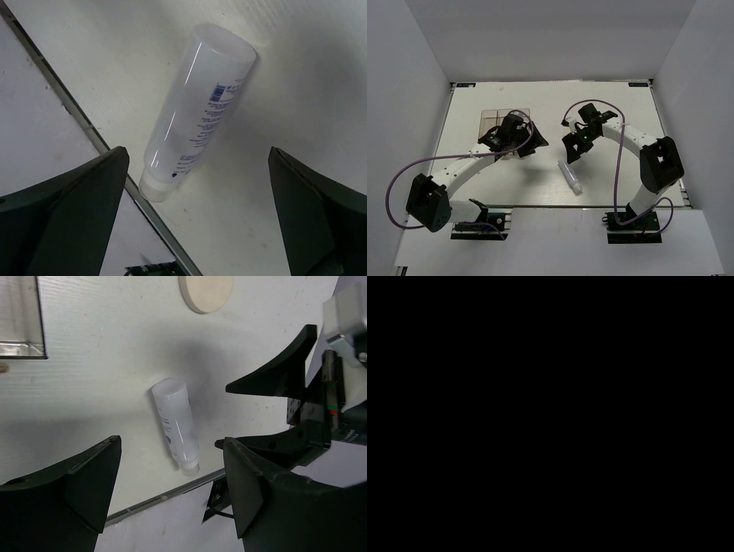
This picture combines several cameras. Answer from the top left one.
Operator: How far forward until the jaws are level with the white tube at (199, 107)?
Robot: Along the gripper's pointing direction, the white tube at (199, 107) lies ahead of the fingertips by 4.6 cm.
